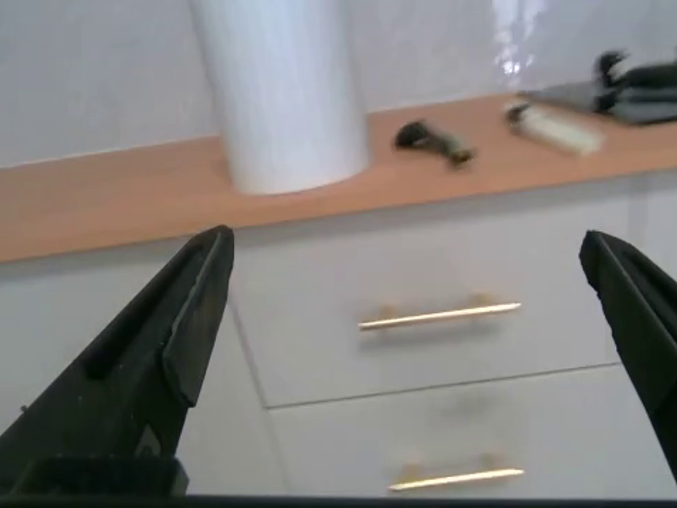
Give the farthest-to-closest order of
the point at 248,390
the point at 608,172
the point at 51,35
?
the point at 51,35, the point at 248,390, the point at 608,172

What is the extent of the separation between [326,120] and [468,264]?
19.3 centimetres

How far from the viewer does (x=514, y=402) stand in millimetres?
518

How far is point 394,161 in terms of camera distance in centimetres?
48.8

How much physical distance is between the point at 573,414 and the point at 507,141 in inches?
12.93

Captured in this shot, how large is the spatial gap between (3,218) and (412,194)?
465 millimetres

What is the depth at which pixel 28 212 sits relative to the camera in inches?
22.11

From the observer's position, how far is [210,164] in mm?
656

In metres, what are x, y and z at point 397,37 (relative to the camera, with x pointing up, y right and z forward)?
(0.422, 0.115, 0.889)

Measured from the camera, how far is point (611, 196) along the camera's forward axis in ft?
1.344

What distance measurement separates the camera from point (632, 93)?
0.628m

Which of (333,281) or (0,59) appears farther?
(0,59)

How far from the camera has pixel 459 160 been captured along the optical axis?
0.439 metres

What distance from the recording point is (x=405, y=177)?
1.415 feet

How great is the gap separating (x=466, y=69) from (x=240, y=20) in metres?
0.644

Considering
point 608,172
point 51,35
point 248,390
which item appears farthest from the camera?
point 51,35

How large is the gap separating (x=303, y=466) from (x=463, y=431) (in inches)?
7.82

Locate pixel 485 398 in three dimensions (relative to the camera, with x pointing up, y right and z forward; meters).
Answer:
(-0.166, 0.169, 0.517)

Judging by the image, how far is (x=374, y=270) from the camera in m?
0.453

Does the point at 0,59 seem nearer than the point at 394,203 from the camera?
No

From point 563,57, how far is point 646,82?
28.6 centimetres

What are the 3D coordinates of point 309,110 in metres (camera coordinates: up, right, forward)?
(0.128, -0.025, 0.414)
